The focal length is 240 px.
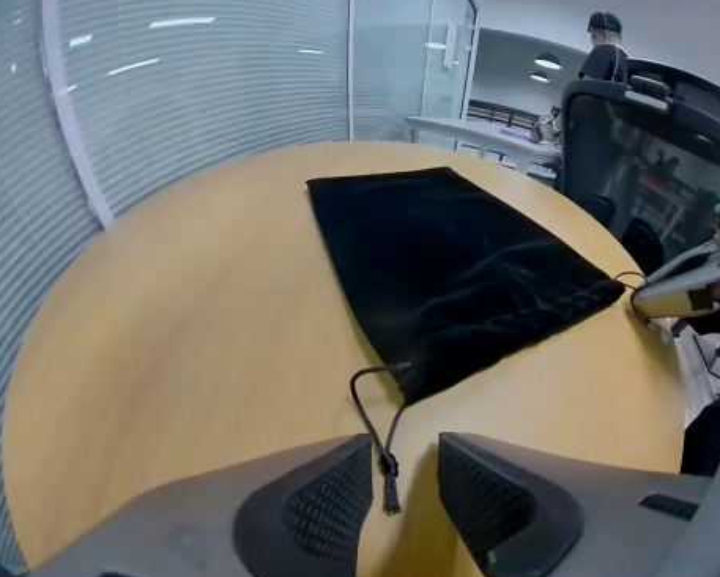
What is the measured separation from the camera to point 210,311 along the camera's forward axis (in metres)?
0.17

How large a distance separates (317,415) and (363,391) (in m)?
0.03

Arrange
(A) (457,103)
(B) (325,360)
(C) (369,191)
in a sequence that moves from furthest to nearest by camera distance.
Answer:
(A) (457,103) > (C) (369,191) > (B) (325,360)

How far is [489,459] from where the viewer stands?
6.5 centimetres

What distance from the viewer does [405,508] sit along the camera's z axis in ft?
0.25

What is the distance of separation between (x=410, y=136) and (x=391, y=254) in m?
1.76

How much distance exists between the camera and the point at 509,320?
5.52 inches

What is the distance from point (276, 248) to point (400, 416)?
0.633 ft

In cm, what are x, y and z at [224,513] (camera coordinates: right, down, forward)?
(-4.0, 5.9, 4.5)

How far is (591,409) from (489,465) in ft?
0.32

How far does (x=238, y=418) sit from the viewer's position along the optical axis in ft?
0.37

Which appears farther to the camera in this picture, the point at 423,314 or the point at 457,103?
the point at 457,103

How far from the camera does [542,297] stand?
0.510ft

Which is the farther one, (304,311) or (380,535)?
(304,311)

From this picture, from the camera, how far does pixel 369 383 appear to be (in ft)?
0.40

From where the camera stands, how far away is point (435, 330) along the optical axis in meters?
0.14

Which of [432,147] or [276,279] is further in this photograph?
[432,147]

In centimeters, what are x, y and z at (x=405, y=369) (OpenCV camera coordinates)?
(2.5, 4.5, 12.4)

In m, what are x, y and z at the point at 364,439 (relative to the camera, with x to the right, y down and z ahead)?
(0.000, 0.069, 0.097)

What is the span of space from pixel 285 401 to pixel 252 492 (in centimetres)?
6.5

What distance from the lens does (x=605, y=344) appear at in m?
0.12

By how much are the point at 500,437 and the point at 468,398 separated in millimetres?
27

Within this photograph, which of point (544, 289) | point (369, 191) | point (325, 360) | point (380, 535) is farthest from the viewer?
point (369, 191)
